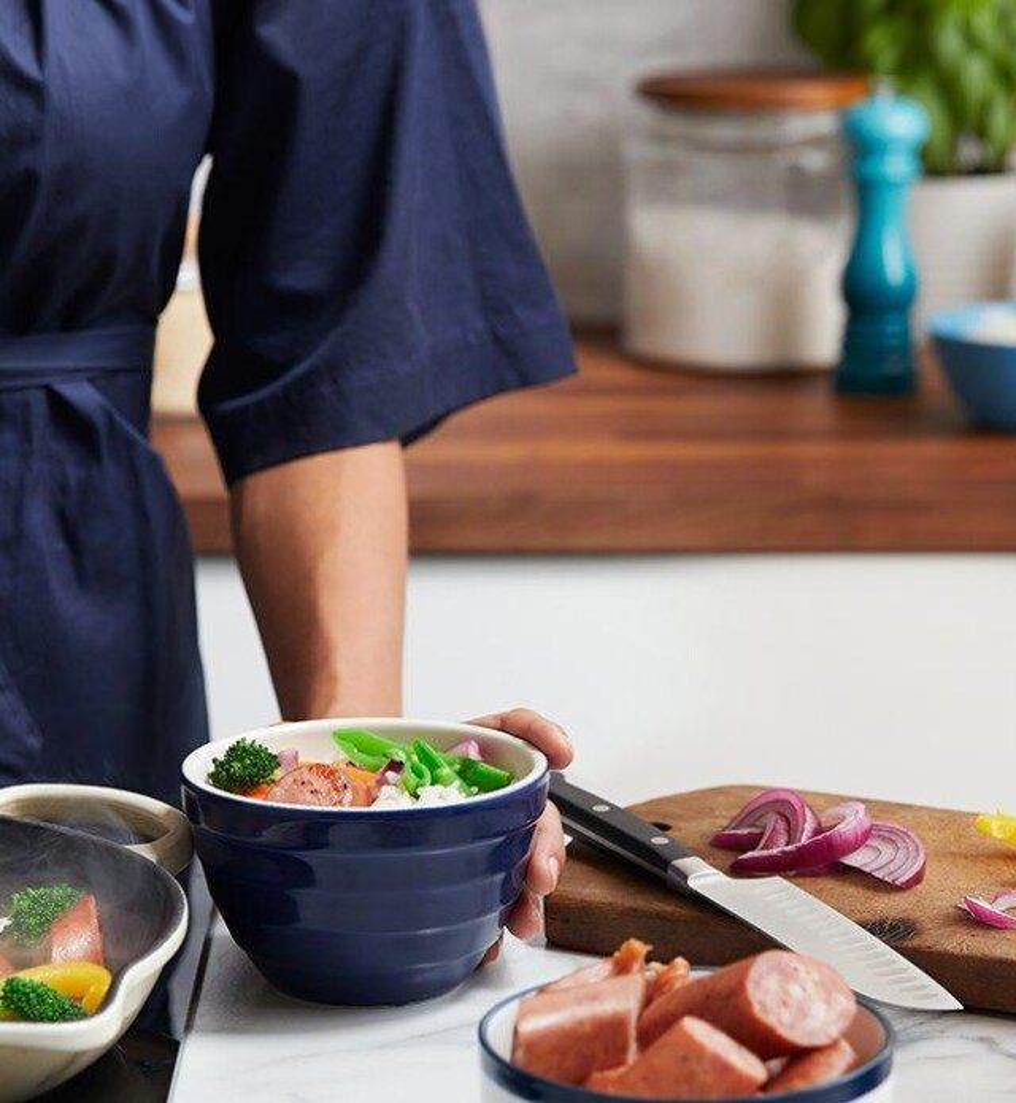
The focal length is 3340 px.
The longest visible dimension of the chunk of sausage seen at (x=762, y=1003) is 7cm.
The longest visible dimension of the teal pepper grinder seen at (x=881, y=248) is 23cm.
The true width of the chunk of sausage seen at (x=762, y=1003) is 3cm.
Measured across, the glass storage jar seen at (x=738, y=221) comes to 18cm.
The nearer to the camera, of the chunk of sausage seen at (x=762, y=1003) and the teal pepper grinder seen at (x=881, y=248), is the chunk of sausage.
